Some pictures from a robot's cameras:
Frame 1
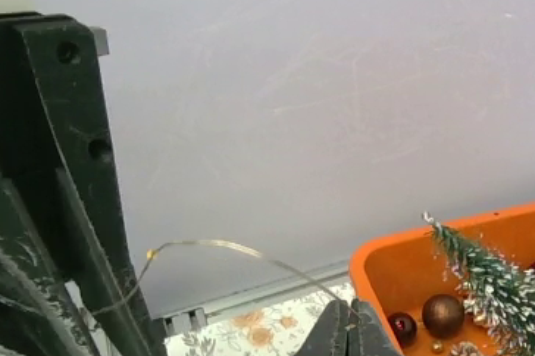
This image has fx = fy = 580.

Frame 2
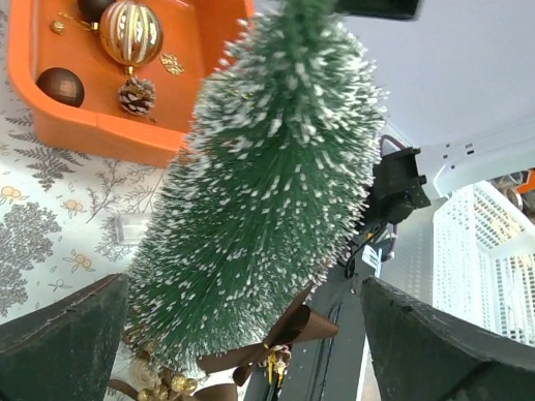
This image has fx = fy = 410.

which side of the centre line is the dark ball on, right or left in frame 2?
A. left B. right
A
